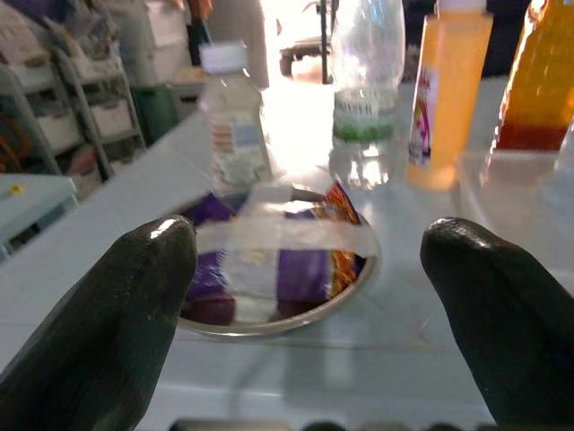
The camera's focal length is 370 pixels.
| the point at (x=349, y=418) observed depth | 18.8 centimeters |
| the point at (x=367, y=208) depth | 35.3 centimeters |
| measured depth of the point at (x=450, y=107) | 32.3 centimeters |
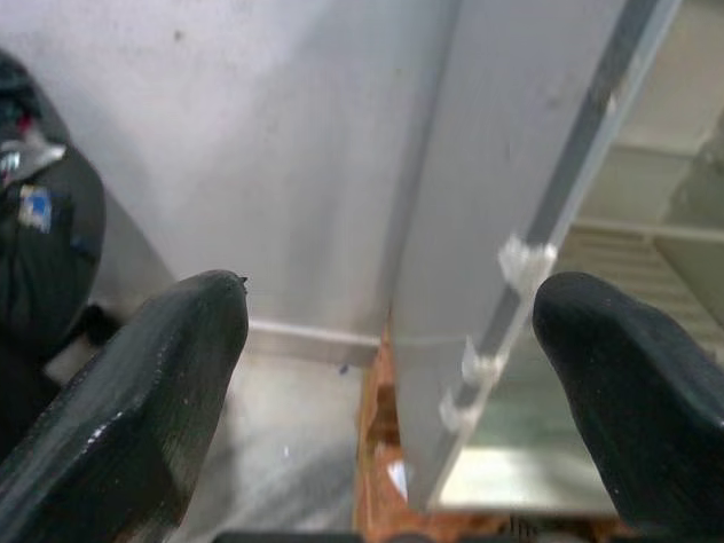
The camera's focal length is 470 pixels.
| the point at (x=560, y=364) observed depth | 9.3 centimeters |
| the point at (x=29, y=233) depth | 53.4 centimeters |
| measured depth of the point at (x=544, y=110) | 33.6 centimeters |
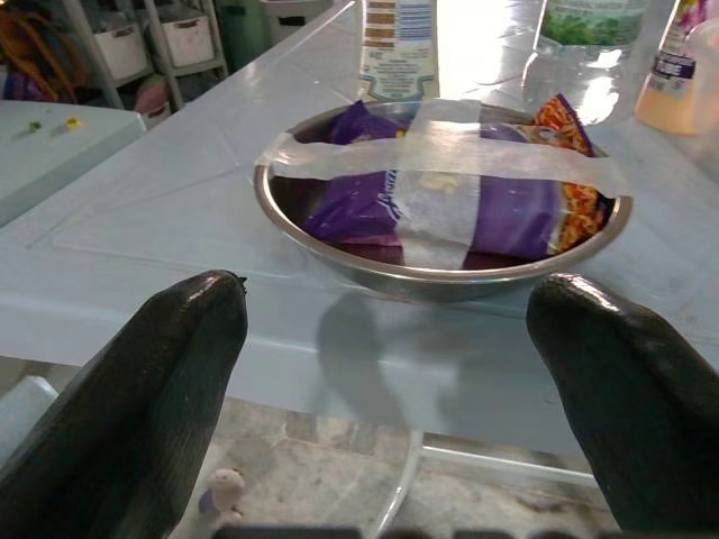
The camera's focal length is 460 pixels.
| the point at (x=433, y=448) observed depth | 91.1 centimeters |
| the point at (x=397, y=165) depth | 19.7 centimeters |
| measured depth of the point at (x=655, y=103) | 31.5 centimeters |
